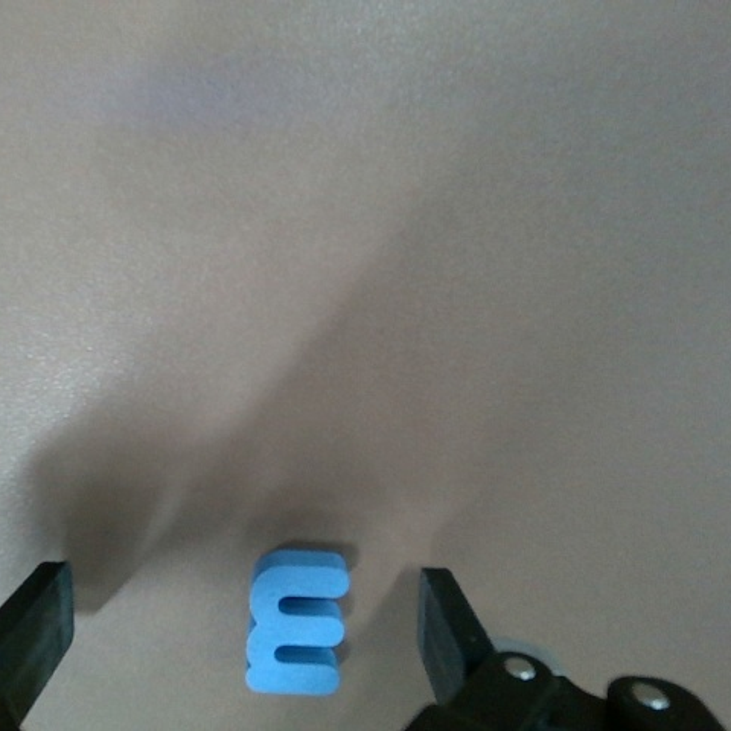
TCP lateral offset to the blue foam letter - 0.014 m right
